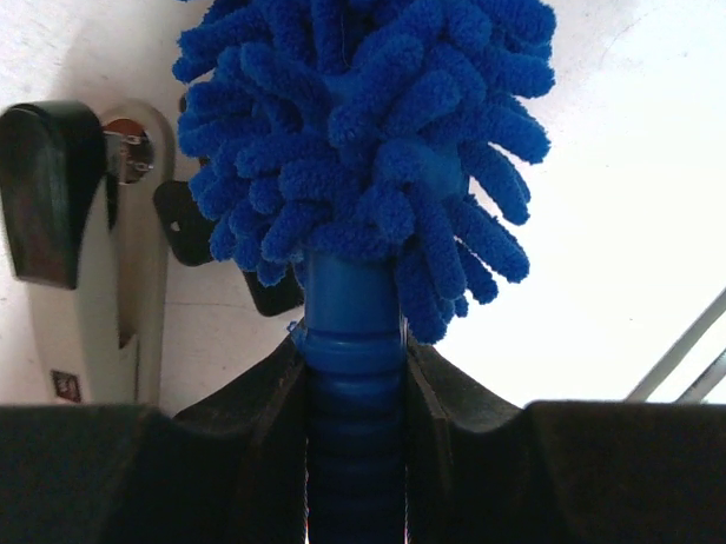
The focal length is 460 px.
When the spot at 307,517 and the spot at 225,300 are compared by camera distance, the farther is the spot at 225,300.
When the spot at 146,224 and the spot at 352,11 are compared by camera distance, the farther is the spot at 146,224.
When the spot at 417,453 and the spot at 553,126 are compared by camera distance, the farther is the spot at 553,126.
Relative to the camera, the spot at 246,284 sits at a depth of 20.4 centimeters.
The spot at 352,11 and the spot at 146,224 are 14.4 centimeters apart.
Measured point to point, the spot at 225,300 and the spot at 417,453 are 14.5 centimeters apart.
